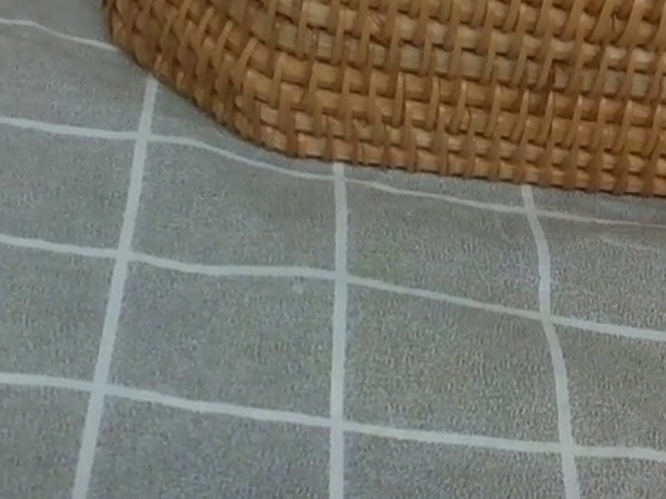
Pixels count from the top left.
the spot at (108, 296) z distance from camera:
28.7 cm
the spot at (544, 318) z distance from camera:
30.9 cm
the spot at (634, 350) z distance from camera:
30.7 cm
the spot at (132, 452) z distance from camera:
25.7 cm
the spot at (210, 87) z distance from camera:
33.1 cm
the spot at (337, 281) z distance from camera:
30.5 cm
